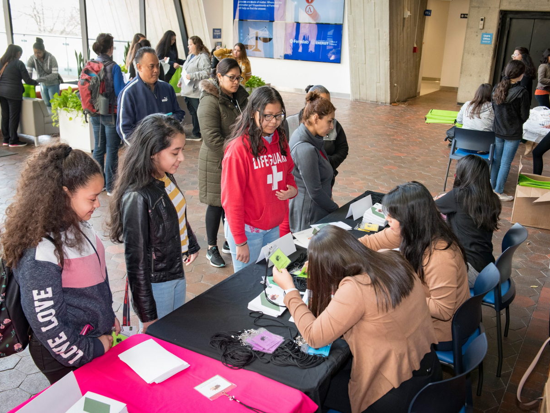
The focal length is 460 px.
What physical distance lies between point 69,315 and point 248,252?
1165 mm

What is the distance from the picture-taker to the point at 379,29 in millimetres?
11610

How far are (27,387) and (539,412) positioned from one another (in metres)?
2.64

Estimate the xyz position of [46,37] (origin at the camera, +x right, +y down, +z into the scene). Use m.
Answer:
(-5.07, -3.75, 10.29)

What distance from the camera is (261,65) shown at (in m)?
14.2

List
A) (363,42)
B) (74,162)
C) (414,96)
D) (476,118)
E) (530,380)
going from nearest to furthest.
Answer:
(74,162)
(530,380)
(476,118)
(363,42)
(414,96)

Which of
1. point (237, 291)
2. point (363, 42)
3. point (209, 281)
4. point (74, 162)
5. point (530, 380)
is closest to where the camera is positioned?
point (74, 162)

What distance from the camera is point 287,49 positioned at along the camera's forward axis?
535 inches

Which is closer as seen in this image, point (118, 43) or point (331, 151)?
point (331, 151)

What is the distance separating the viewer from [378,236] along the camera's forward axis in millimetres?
2735

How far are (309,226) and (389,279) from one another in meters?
1.79

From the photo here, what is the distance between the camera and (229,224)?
8.80 ft

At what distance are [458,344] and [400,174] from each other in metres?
4.79

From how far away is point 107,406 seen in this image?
1501mm

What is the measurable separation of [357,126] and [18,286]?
8782 mm

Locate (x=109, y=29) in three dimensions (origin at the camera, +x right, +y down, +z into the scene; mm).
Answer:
(-4336, -4626, 12119)

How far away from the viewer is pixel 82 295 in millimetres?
1792

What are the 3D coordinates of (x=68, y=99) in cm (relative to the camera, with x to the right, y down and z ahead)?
(-291, -151, 653)

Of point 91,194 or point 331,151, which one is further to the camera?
point 331,151

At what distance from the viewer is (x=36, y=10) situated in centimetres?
999

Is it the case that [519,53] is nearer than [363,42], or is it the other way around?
[519,53]

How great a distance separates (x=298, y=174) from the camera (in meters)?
3.38

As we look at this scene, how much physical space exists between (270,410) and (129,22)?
1282cm
